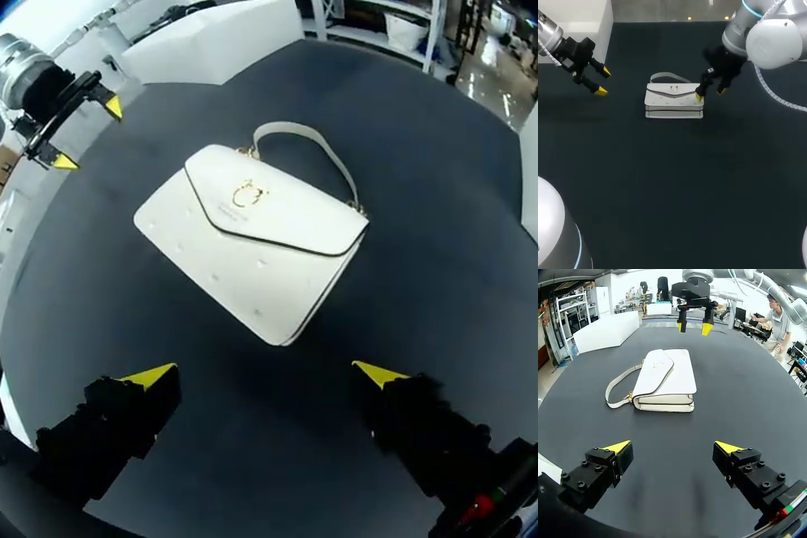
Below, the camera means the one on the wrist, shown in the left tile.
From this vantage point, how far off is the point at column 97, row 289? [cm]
27.5 centimetres.
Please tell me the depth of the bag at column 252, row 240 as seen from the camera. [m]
0.188 metres.
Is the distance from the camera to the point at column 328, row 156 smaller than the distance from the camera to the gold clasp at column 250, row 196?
No.
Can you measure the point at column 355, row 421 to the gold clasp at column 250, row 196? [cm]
22.7 centimetres.
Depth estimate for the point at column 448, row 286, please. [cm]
19.7 centimetres.
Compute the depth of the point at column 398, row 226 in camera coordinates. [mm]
225 millimetres.
